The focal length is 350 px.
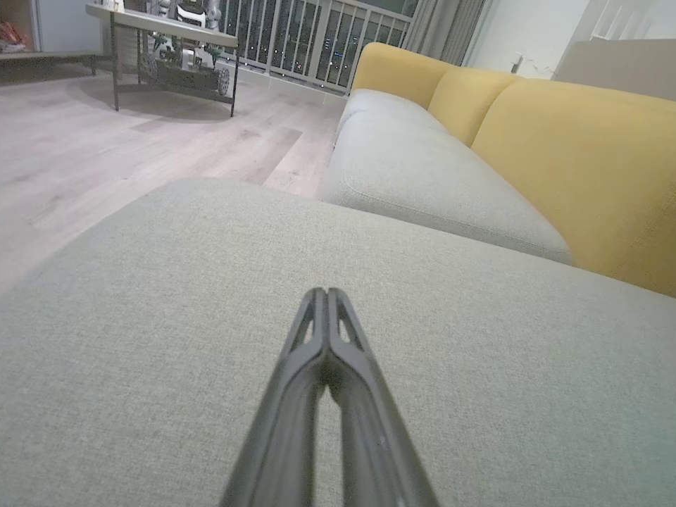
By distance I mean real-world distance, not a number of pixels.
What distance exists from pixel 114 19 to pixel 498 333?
2.137m

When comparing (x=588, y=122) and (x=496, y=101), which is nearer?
(x=588, y=122)

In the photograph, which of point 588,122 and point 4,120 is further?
point 4,120

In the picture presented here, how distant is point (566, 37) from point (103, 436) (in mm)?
2271

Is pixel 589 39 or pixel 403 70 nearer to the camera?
pixel 589 39

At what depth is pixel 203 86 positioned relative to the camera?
8.652 feet

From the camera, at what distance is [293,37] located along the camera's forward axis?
142.92 inches

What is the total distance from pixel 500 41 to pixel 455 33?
964mm

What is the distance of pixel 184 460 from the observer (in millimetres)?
177

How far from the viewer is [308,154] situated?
2.030 metres

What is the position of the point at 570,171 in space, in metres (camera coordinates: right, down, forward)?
(0.610, -0.216, 0.924)

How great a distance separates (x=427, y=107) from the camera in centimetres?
275.1

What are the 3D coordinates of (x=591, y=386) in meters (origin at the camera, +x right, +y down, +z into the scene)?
(0.221, 0.116, 0.296)

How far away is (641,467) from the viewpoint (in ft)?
0.796

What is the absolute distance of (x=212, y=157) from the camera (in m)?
1.595

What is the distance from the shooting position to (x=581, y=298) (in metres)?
0.432

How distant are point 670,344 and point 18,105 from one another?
2.328m
